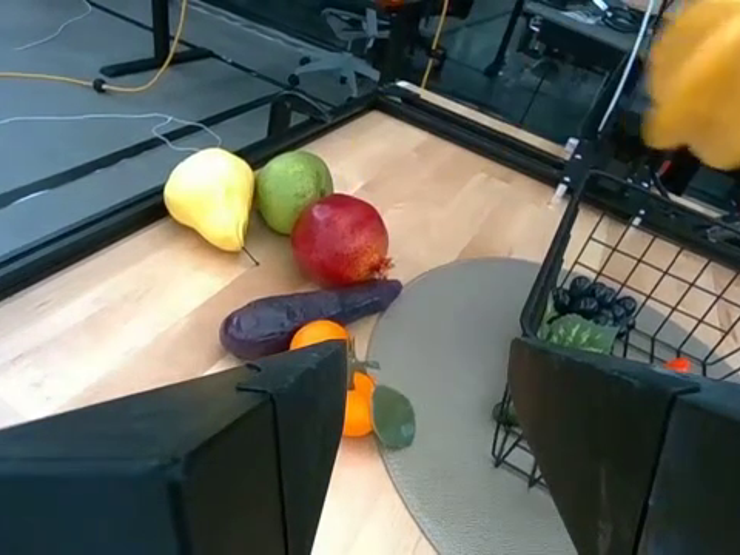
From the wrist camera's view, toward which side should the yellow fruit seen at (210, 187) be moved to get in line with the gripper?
right
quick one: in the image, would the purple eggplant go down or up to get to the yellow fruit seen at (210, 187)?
up
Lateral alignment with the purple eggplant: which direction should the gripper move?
left
